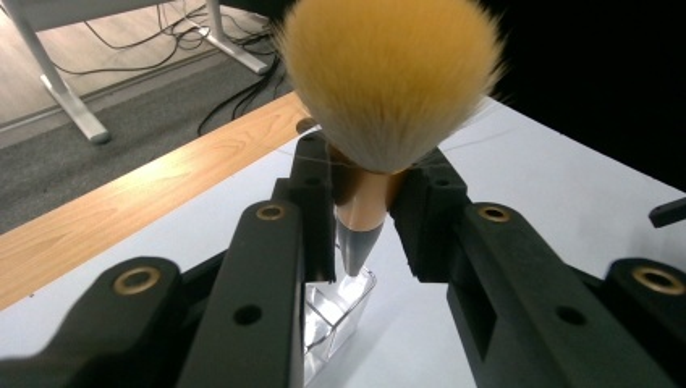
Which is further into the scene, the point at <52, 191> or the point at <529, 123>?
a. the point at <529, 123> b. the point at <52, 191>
b.
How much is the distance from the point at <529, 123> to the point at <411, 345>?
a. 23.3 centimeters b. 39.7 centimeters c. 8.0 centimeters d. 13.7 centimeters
b.
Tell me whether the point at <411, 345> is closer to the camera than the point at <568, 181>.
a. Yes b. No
a.
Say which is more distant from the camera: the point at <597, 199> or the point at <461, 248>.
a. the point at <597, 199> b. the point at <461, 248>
a.
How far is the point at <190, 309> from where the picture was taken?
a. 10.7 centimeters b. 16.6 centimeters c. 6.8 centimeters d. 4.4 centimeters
c.
